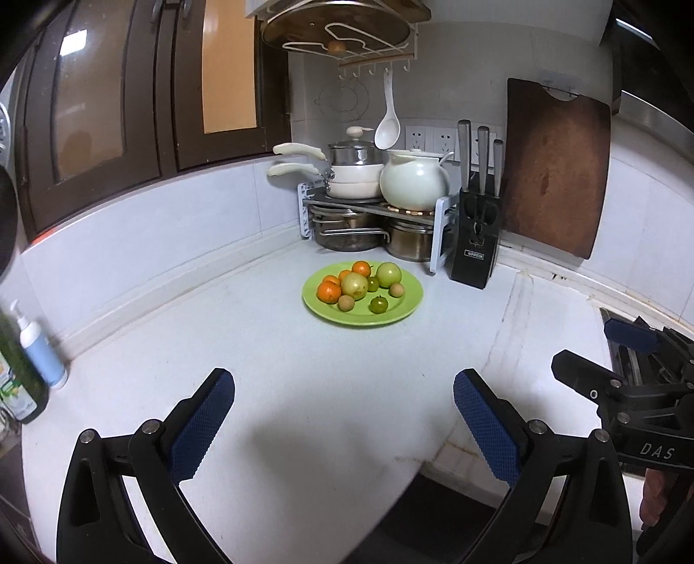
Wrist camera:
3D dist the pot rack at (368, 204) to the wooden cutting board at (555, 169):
466 mm
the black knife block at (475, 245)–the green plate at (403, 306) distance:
208 mm
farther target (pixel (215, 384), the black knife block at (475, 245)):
The black knife block at (475, 245)
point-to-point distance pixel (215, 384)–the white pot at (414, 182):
512 mm
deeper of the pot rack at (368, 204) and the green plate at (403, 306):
The pot rack
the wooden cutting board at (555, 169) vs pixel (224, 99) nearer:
The wooden cutting board at (555, 169)
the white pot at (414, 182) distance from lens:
490 mm
